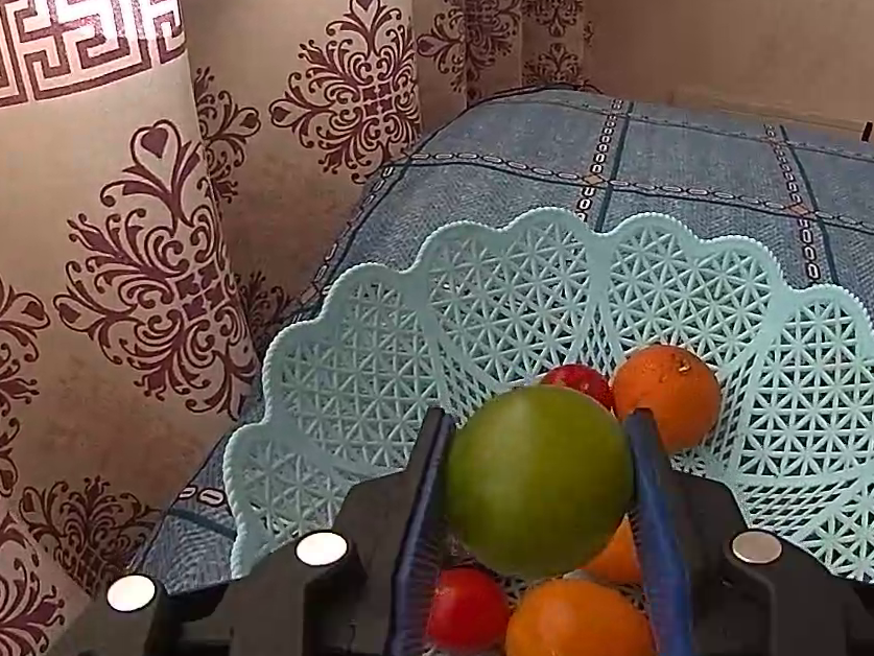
If the robot picked up the red fruit at pixel <468, 608>, it would carry it to the pale blue lattice basket at pixel <828, 452> by moving it to the right in the frame.
Left/right direction to push the smooth green fruit at pixel <538, 467> to the pale blue lattice basket at pixel <828, 452>: right.
the smooth green fruit at pixel <538, 467> is the destination; in depth from the camera, the red fruit at pixel <468, 608> goes closer
